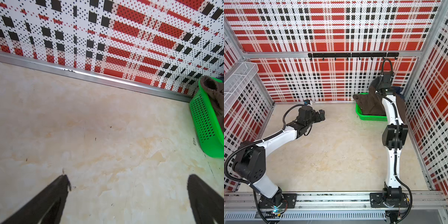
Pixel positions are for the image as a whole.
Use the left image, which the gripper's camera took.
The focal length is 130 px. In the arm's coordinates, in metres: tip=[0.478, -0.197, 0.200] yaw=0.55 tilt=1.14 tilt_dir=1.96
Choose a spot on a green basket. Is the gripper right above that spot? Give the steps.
Green basket: at (205, 124)
Spot straight below the gripper: (94, 199)
Gap right in the picture ≈ 0.284 m
Gap up in the picture ≈ 0.170 m
Picture right, in the arm's axes = (cos(yaw), sin(yaw)) = (cos(0.55), sin(0.55)) = (0.853, 0.523)
Picture up, in the arm's axes = (-sin(yaw), cos(yaw)) = (-0.523, 0.853)
Move = gap right × picture right + gap up × picture up = 0.284 × (0.853, 0.523) + 0.170 × (-0.523, 0.853) = (0.153, 0.294) m
Goal = tip + move = (0.478, -0.197) + (0.153, 0.294) = (0.631, 0.097) m
Distance to move = √(0.153² + 0.294²) = 0.331 m
Lined up (within 0.02 m)? 0.331 ≥ 0.02, so no
